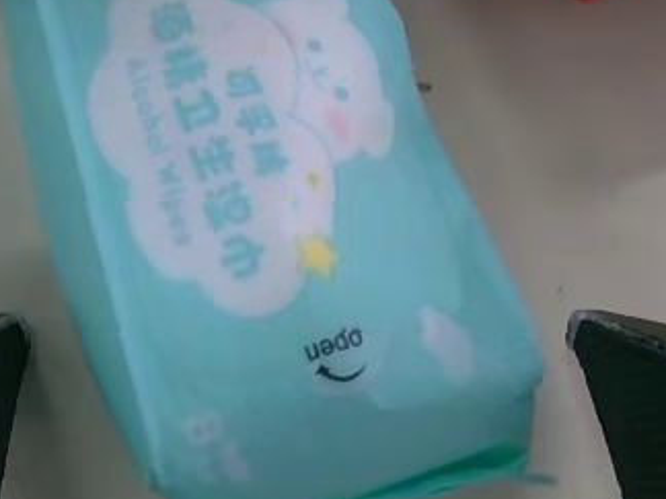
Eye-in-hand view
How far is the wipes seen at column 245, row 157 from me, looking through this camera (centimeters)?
9 centimeters.
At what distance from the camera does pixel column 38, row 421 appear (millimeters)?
95 millimeters.
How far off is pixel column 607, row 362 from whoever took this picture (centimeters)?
9 centimeters.
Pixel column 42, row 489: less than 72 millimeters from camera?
No.
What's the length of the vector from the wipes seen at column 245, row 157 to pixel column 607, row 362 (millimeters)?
47 millimeters.
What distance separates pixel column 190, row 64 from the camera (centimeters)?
9 centimeters.
